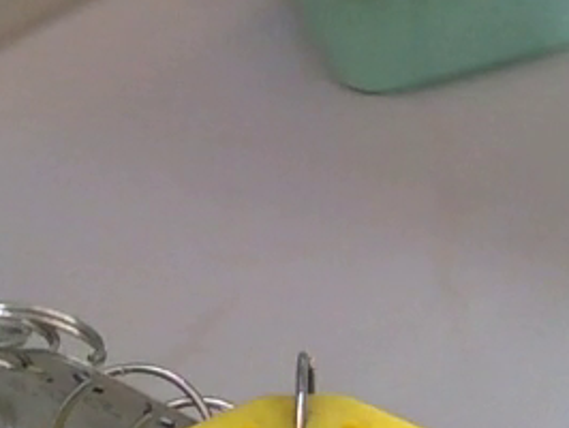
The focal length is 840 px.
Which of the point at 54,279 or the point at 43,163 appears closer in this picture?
the point at 54,279

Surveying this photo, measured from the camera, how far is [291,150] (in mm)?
470

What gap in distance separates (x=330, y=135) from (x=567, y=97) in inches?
5.27

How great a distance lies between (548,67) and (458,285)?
0.16 m

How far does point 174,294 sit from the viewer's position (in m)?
0.42

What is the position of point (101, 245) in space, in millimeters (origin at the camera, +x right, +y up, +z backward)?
(-96, -16, -447)

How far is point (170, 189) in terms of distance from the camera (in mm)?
464

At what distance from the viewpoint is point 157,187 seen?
46.7 centimetres

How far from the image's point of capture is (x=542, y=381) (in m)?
0.36

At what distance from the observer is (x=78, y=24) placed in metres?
0.58

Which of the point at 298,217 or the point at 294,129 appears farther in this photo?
the point at 294,129

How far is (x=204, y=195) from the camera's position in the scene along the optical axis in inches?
18.04

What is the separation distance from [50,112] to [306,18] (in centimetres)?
17.1

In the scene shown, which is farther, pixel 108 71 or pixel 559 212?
pixel 108 71

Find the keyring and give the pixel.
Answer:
(300, 390)

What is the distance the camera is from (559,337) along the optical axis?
37.2 centimetres

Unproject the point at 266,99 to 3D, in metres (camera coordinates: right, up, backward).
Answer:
(-0.011, 0.069, -0.501)

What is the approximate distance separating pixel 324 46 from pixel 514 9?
0.359ft
